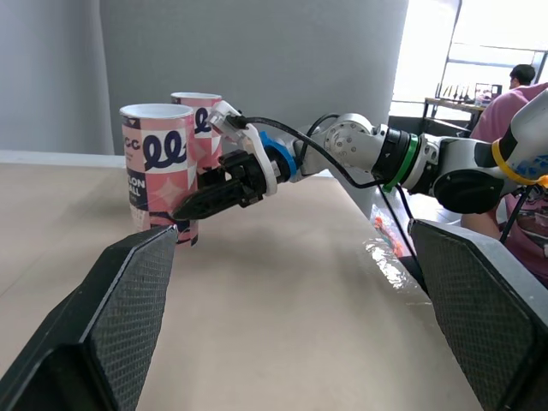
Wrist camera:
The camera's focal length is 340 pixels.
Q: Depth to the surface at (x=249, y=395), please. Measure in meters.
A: 0.205 meters
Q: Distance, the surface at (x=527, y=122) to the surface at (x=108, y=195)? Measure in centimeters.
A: 51.3 centimeters
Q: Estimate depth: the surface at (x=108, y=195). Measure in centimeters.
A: 48.6 centimeters
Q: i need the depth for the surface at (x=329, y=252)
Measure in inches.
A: 15.0 inches
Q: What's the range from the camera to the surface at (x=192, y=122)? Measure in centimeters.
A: 32.5 centimeters
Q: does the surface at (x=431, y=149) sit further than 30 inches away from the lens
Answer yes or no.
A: No
